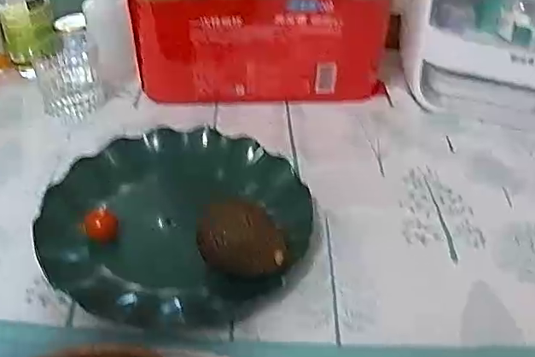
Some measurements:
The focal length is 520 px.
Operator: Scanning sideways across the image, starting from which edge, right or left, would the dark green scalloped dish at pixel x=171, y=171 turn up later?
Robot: Right.
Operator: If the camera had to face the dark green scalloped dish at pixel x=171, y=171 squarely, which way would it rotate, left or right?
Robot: Left.
